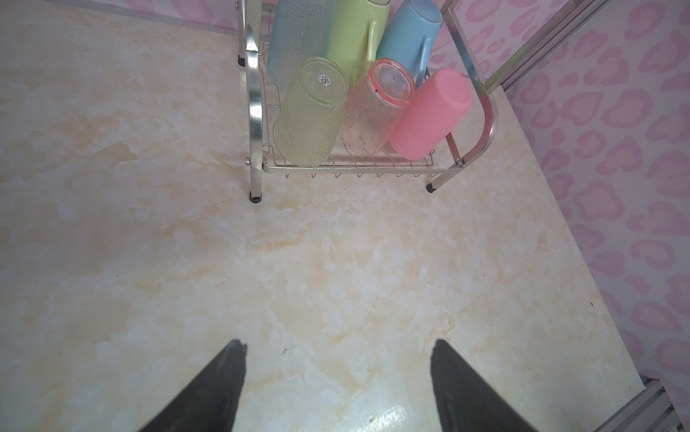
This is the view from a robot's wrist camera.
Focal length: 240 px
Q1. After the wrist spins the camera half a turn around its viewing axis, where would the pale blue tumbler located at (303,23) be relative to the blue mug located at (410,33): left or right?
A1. right

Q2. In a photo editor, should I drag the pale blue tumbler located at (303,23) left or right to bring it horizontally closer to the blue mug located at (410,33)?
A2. right

